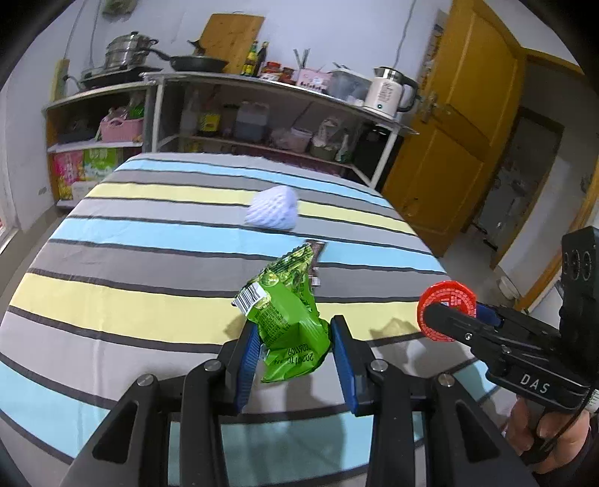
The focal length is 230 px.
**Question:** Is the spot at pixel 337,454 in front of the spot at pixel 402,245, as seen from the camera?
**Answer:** Yes

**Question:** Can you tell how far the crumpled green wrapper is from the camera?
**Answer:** 0.109 m

